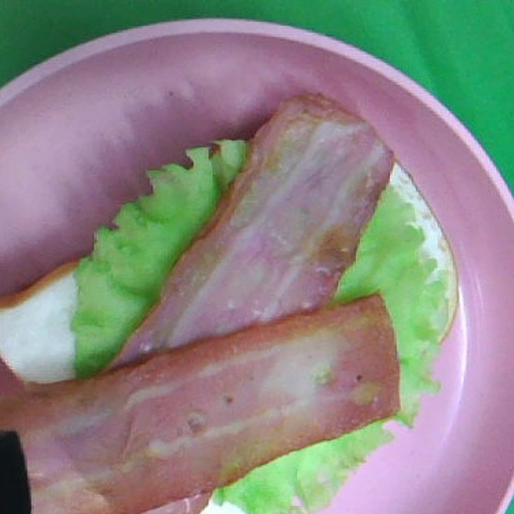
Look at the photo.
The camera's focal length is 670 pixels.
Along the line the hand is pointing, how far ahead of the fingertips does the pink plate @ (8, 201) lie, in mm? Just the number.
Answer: 90
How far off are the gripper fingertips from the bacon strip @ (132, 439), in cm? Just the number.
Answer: 8.7
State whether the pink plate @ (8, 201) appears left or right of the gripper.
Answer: left
